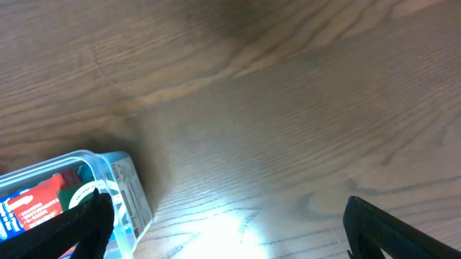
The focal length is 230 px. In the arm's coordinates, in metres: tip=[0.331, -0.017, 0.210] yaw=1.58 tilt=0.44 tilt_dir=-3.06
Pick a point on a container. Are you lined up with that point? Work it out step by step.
Container: pixel (106, 168)
Going straight down, the gripper lands at: (234, 156)
Error right in the image ≈ -0.138 m
Error up in the image ≈ -0.008 m
Image right, in the arm's axes = (cos(yaw), sin(yaw)) = (cos(1.58), sin(1.58)) = (-0.009, 1.000)
Image up, in the arm's axes = (-sin(yaw), cos(yaw)) = (-1.000, -0.009)
Move = error right × image right + error up × image up = -0.138 × (-0.009, 1.000) + (-0.008) × (-1.000, -0.009) = (0.009, -0.138) m
Goal = tip + move = (0.331, -0.017) + (0.009, -0.138) = (0.340, -0.155) m
Length of the move = √(0.009² + (-0.138)²) = 0.138 m
Lined up (within 0.02 m)? 0.138 ≥ 0.02, so no
